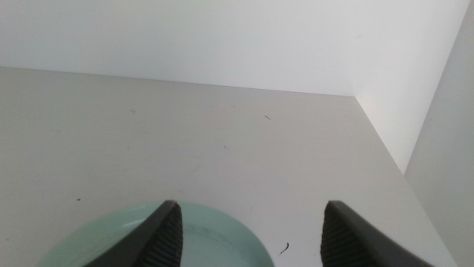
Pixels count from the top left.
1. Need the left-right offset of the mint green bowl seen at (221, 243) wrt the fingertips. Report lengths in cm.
Roughly 2.2 centimetres to the left for the mint green bowl seen at (221, 243).
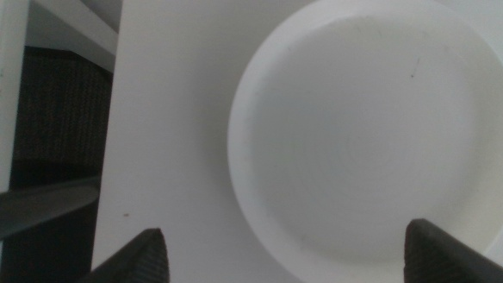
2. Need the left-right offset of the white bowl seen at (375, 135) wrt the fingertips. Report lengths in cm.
Roughly 6.4 centimetres to the right for the white bowl seen at (375, 135).
